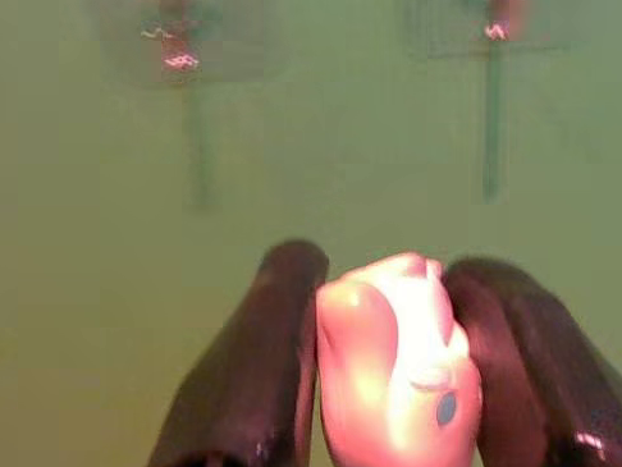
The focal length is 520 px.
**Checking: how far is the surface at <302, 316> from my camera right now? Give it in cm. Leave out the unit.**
7.4

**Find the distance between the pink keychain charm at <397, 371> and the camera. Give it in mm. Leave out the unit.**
72

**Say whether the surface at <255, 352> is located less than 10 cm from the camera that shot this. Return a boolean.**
True

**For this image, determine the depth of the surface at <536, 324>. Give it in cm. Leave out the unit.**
6.5

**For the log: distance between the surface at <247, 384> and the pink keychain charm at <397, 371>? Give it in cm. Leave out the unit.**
2.2

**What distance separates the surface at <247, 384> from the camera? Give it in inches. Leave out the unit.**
2.4

